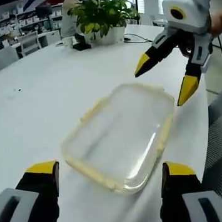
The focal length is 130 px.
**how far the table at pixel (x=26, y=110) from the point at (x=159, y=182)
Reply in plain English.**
Roughly 36.0 cm in a straight line.

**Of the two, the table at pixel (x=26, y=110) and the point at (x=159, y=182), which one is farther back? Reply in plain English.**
The table at pixel (x=26, y=110) is further away.

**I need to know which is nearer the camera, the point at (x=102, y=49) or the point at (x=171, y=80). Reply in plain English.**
I'd say the point at (x=171, y=80).

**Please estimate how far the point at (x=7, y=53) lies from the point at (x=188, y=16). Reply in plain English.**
That's roughly 118.4 cm.

